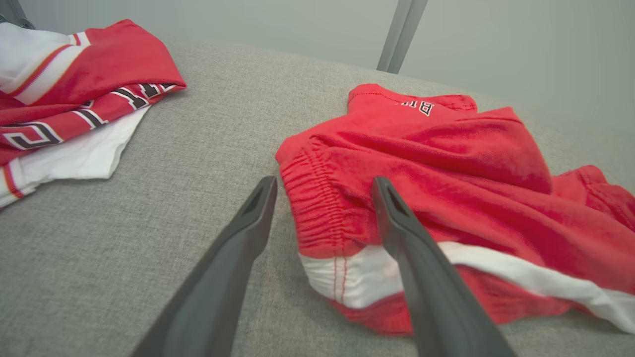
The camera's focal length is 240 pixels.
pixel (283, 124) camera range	213 millimetres
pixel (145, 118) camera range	194 millimetres
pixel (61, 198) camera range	137 millimetres
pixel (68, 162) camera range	145 millimetres
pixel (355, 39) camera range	626 millimetres
